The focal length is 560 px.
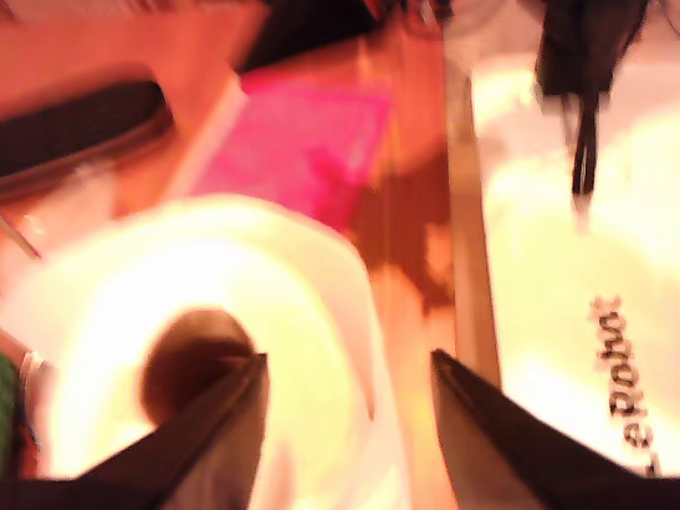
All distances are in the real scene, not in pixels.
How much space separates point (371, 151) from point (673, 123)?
0.829 feet

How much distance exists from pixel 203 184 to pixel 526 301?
293 mm

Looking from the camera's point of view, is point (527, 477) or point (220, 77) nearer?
point (527, 477)

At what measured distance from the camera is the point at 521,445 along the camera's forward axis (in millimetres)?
89

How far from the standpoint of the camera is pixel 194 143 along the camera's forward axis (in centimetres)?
54.0

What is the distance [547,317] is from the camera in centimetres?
39.2

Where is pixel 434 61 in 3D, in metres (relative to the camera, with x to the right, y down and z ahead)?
(0.095, -0.194, 0.565)

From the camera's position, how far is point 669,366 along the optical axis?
0.363 meters

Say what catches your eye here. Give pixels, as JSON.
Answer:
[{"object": "roll", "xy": [296, 265]}]

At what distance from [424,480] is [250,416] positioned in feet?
0.850

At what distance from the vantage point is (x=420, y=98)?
53.7 centimetres

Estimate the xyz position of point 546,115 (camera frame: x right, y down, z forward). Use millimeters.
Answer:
(182, -123, 500)

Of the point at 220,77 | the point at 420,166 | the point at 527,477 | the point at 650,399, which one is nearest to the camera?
the point at 527,477

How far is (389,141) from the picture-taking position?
0.509 m

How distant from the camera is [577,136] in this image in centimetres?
44.1

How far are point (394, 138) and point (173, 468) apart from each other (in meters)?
0.453

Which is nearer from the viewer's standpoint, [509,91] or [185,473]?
[185,473]

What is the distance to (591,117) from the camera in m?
0.432
